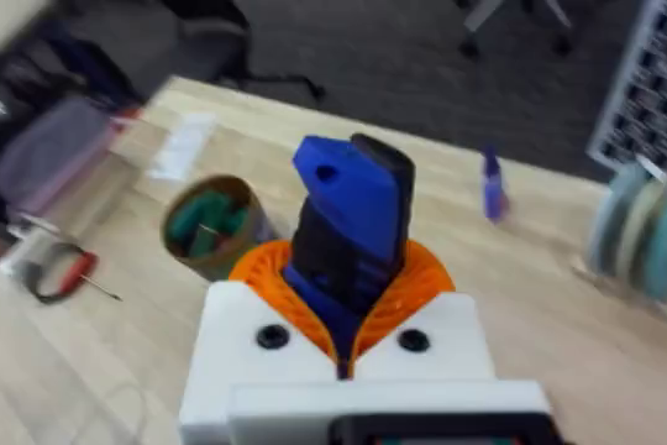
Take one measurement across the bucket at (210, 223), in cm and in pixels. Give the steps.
True span ≈ 13.4 cm
Edges: (175, 258), (253, 194)
Span in the image = √((253 - 175)² + (258 - 194)²) = 101 px
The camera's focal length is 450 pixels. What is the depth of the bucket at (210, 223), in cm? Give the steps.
Distance from the camera = focal length × true span / span in the image = 450 × 13.4 / 101 = 59.7 cm
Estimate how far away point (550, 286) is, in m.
0.50
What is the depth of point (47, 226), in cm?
78.3
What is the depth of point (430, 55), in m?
2.19
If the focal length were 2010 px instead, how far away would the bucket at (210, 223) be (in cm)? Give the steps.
Distance from the camera = focal length × true span / span in the image = 2010 × 13.4 / 101 = 266.7 cm
